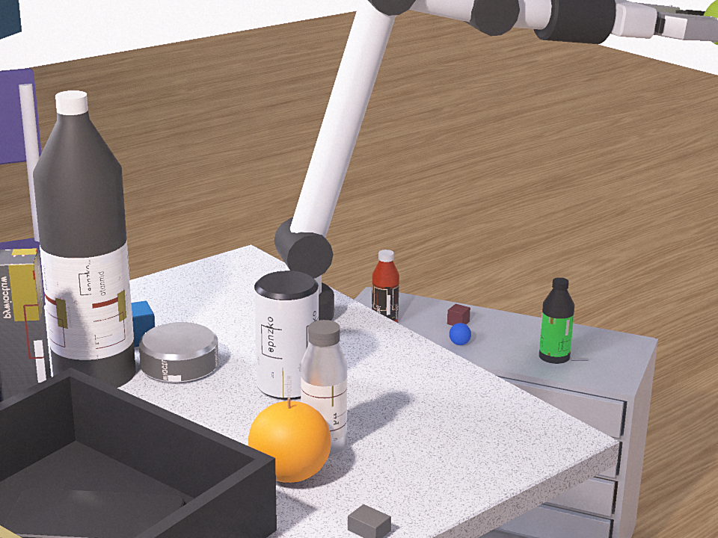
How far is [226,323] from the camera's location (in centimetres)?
148.3

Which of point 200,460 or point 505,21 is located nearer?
point 200,460

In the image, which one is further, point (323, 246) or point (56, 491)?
point (323, 246)

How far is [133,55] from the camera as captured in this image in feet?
20.063

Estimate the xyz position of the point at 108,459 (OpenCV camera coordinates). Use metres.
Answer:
(-0.240, 0.182, 1.211)

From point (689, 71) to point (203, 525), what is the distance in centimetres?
533.9

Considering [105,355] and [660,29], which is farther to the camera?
[660,29]

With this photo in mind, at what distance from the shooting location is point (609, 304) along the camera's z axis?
11.951 feet

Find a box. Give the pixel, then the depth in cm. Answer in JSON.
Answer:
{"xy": [22, 323], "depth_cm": 119.6}

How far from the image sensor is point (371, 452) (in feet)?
4.046

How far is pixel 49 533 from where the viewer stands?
3.573ft

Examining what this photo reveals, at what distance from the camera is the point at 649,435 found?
2.994 meters

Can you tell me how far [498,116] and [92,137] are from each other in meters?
4.146

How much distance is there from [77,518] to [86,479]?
2.90 inches

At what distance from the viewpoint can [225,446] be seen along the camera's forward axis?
1.102 m

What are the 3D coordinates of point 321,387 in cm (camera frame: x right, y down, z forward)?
(-3.6, 11.2, 119.7)

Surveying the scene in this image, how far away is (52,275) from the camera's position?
1285mm

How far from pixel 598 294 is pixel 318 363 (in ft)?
8.601
